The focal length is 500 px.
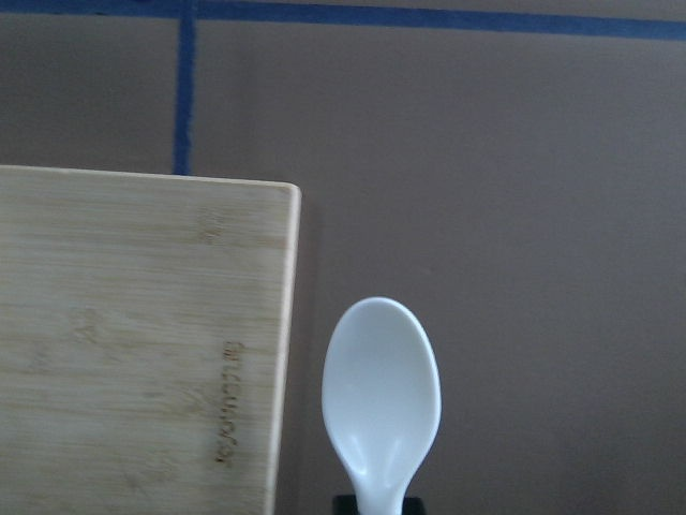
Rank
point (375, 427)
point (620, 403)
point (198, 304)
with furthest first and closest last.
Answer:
1. point (620, 403)
2. point (198, 304)
3. point (375, 427)

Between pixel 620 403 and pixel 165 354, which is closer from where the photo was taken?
pixel 165 354

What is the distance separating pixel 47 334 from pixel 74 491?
0.09m

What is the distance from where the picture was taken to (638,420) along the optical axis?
0.940ft

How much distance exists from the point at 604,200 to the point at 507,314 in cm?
8.3

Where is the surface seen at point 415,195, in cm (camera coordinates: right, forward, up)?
(4.0, 27.5, 3.6)

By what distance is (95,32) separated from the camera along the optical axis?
10.53 inches

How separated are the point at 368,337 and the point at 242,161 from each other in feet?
0.40

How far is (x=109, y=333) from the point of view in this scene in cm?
26.3

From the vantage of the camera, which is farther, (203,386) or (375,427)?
(203,386)

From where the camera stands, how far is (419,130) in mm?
272

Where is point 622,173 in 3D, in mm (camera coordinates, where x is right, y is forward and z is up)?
(154, 275, 48)

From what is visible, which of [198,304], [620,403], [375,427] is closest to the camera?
[375,427]

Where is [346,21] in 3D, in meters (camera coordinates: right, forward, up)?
(0.002, 0.268, 0.128)

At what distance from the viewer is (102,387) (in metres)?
0.27

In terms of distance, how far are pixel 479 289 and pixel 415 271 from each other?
38 millimetres

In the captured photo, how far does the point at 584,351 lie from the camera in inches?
11.15

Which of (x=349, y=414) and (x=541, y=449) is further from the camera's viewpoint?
(x=541, y=449)

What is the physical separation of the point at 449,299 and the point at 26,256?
228 mm

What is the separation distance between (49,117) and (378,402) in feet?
0.76

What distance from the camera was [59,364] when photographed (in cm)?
26.5

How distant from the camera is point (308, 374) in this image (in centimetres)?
28.2

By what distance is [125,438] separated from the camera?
26.8 cm
